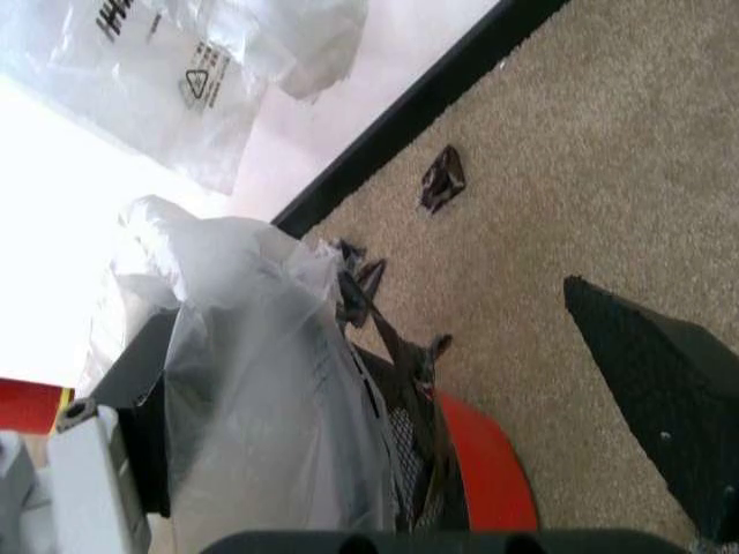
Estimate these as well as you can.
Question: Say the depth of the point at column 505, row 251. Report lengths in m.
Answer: 0.368m

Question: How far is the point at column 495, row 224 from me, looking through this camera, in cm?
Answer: 38.0cm

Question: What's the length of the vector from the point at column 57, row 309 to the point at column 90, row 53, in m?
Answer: 0.466m

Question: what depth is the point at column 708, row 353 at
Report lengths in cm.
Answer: 7.6cm

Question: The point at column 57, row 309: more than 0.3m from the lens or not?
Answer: yes

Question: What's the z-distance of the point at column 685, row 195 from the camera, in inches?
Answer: 11.4in

